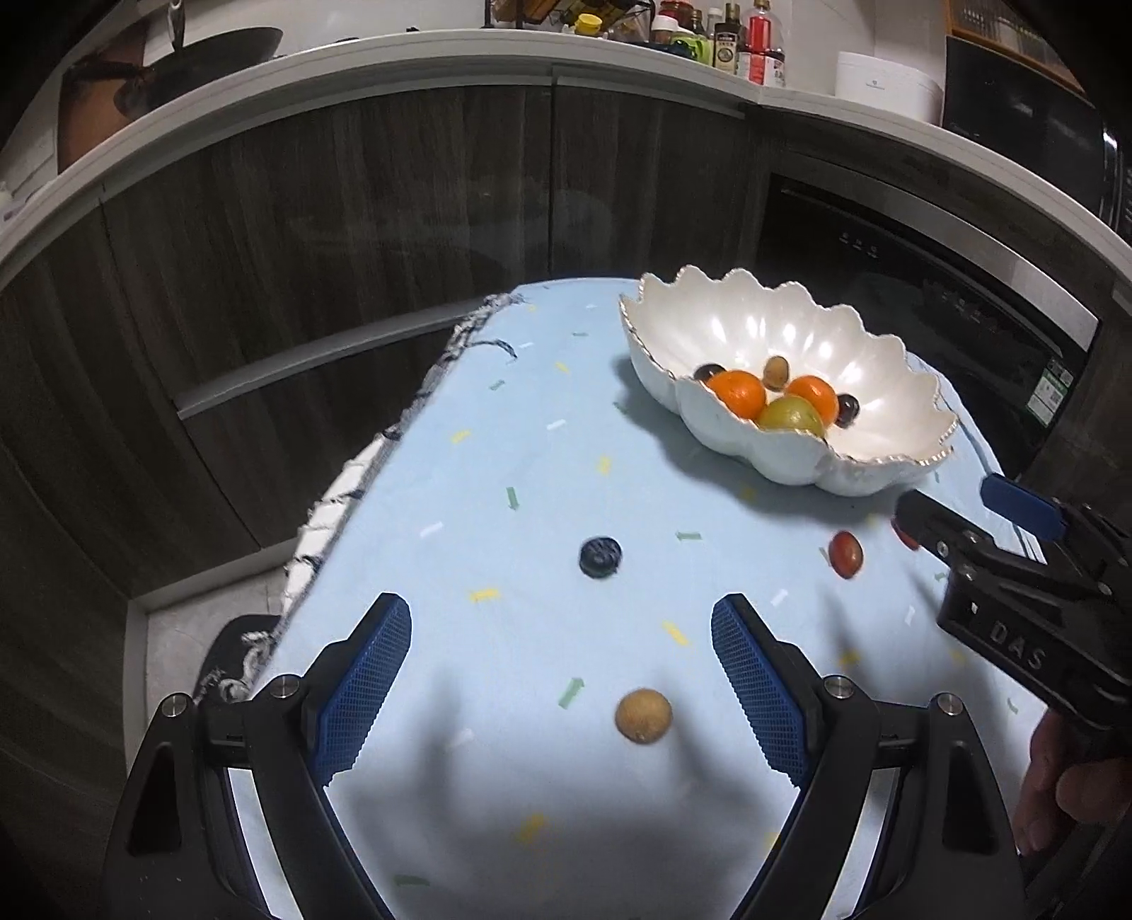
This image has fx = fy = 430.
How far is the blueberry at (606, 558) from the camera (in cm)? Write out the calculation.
Real span: about 2.2 cm
Edges: (579, 558), (622, 558)
Span in the image = 622 - 579 = 43 px
Distance = focal length * real span / span in the image = 430 * 2.2 / 43 = 22.0 cm
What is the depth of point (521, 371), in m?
0.345
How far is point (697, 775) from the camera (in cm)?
14.4
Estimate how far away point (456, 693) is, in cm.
17.0
